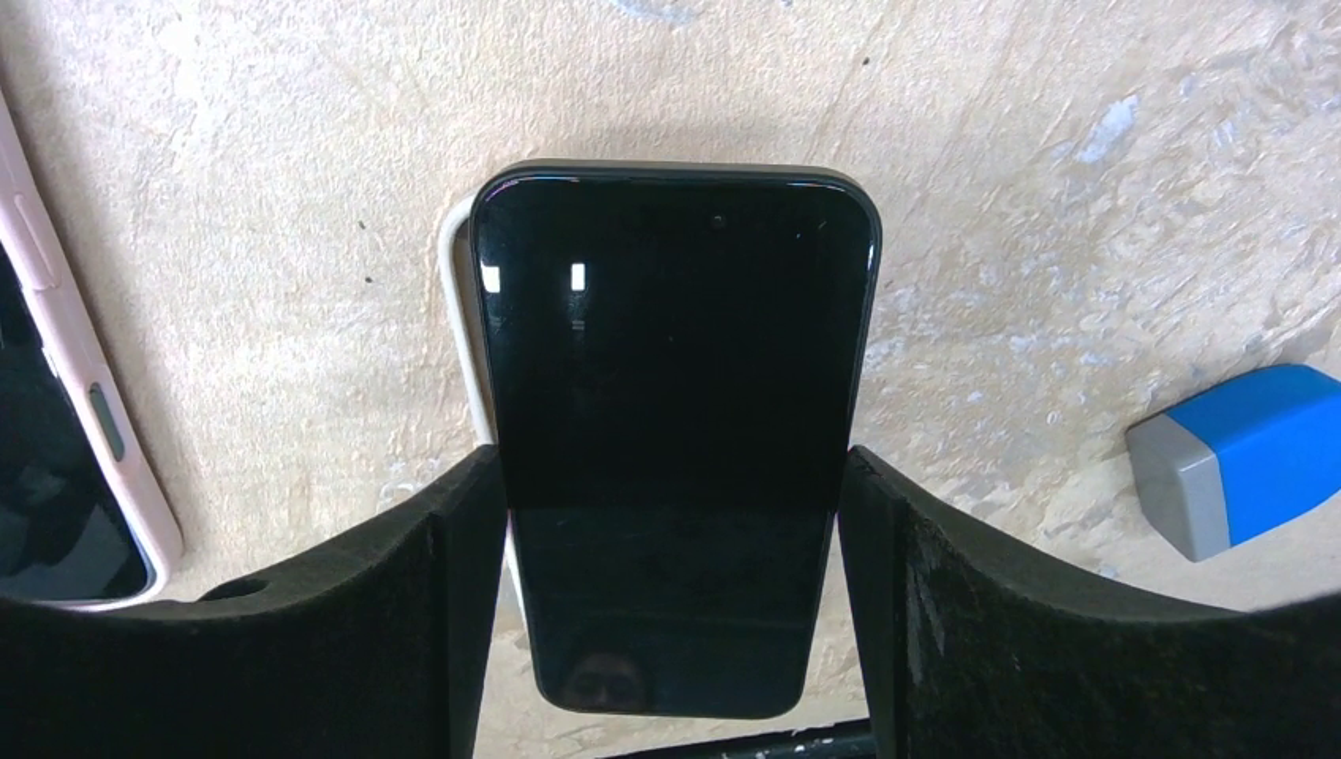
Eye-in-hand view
- Grasp planning: width of the phone at pixel (677, 283)?
- 7.1 cm
- What's the camera's distance to the phone at pixel (677, 283)?
- 12.3 cm
